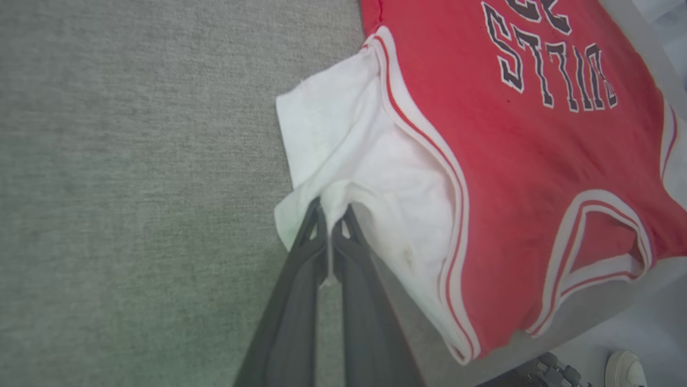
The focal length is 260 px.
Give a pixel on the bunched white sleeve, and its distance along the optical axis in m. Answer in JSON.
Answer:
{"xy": [365, 161], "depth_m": 0.127}

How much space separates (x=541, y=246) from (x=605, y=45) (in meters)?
0.249

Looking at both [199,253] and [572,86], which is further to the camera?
[572,86]

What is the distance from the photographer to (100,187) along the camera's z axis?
9.0cm

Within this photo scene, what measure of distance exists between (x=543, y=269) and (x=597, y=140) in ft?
0.418

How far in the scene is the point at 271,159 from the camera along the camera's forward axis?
0.112 m

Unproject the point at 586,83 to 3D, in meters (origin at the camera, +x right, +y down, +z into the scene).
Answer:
(0.208, -0.087, 0.211)

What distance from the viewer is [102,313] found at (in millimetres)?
86

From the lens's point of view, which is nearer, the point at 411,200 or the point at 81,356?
the point at 81,356

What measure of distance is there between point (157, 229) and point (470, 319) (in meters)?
0.146

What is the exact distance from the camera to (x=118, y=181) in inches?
3.64

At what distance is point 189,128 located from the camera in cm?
10.3

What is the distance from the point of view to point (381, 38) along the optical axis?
0.138 m

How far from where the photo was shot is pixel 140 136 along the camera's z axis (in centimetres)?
9.7

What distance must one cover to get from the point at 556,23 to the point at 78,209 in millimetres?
342

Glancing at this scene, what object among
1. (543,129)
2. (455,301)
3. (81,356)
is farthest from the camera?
(543,129)

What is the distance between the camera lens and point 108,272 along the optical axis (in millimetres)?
88

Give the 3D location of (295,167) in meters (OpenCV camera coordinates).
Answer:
(-0.020, -0.008, 0.115)
